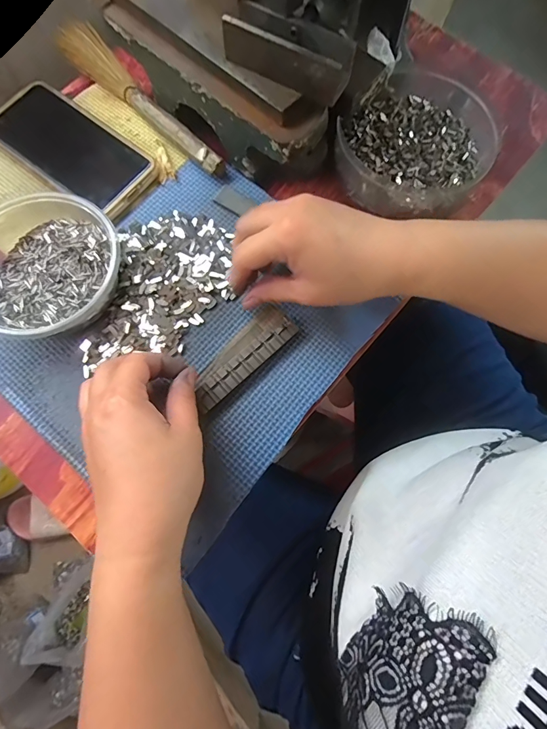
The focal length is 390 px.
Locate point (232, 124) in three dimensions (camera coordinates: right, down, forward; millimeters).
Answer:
(-33, -193, 312)

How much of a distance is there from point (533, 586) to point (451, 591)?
0.035m

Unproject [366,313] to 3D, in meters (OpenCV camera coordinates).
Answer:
(0.078, -0.042, 0.323)

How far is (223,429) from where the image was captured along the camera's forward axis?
292 mm

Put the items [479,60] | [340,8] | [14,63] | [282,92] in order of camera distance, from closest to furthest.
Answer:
[282,92], [340,8], [479,60], [14,63]

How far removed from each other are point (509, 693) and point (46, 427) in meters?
0.309

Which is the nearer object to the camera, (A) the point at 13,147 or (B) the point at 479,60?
(A) the point at 13,147

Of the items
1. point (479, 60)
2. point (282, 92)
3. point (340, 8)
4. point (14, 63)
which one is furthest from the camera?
point (14, 63)

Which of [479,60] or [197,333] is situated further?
[479,60]

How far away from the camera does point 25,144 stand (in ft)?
1.143

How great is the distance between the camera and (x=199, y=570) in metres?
0.434

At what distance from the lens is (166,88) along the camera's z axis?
1.108 feet

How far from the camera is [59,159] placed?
1.129 feet

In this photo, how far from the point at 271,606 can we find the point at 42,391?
0.978ft

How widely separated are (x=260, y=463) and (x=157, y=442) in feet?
0.316

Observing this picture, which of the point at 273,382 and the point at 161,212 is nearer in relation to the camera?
the point at 273,382

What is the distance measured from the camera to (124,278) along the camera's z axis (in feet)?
1.026

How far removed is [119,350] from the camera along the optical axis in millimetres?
307

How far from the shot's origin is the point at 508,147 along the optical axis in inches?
15.29

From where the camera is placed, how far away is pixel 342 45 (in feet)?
0.861

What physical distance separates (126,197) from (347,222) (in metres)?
0.208

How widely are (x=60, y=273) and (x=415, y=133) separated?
1.093 ft

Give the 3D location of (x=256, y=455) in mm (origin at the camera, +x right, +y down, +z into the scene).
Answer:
(-13, 68, 289)
